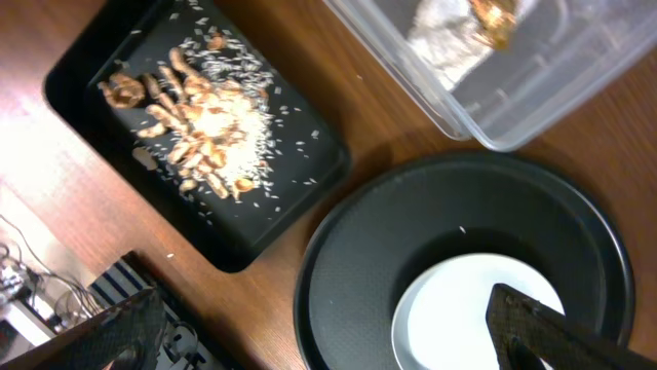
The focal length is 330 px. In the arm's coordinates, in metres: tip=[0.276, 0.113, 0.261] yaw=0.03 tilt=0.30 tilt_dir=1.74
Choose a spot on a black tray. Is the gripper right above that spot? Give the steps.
Black tray: pixel (130, 35)
Where the gripper would land: (339, 181)
Gap right in the image ≈ -0.221 m
Gap up in the image ≈ 0.148 m
Image right, in the arm's axes = (cos(yaw), sin(yaw)) = (cos(0.03), sin(0.03)) = (1.000, 0.030)
Image up, in the arm's axes = (-sin(yaw), cos(yaw)) = (-0.030, 1.000)
Move = gap right × image right + gap up × image up = -0.221 × (1.000, 0.030) + 0.148 × (-0.030, 1.000) = (-0.225, 0.141) m
Target = tip + move = (0.276, 0.113) + (-0.225, 0.141) = (0.051, 0.254) m
Length of the move = √((-0.225)² + 0.141²) = 0.266 m
Lined up (within 0.02 m)? 0.266 ≥ 0.02, so no
